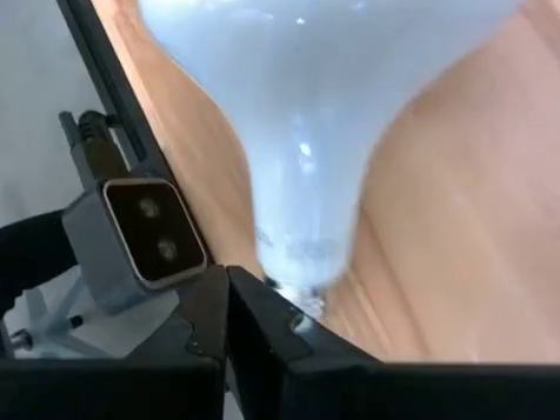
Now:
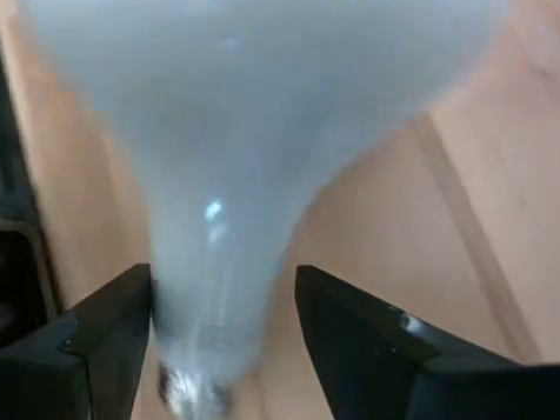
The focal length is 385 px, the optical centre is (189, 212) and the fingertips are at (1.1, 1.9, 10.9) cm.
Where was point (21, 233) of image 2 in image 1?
[168, 184]
